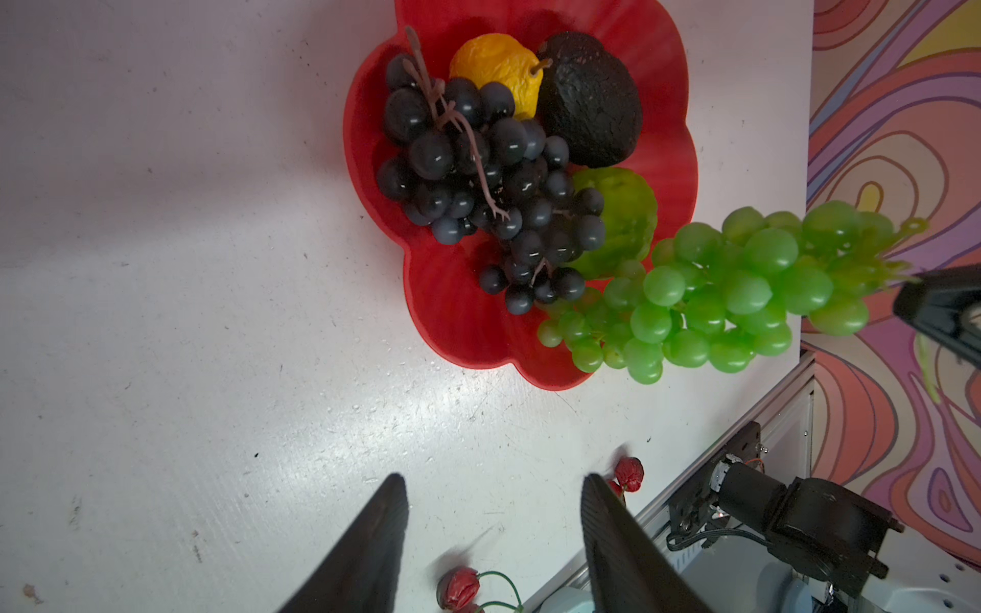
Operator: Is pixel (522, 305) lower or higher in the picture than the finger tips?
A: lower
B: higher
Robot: B
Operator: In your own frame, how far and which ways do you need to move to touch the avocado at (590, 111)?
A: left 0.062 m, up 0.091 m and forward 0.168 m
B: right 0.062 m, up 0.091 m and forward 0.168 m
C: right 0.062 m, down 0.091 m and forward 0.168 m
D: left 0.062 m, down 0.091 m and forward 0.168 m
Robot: B
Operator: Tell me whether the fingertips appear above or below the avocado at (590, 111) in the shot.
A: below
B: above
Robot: A
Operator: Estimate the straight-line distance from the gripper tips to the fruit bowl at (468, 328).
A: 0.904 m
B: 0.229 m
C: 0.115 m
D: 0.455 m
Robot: C
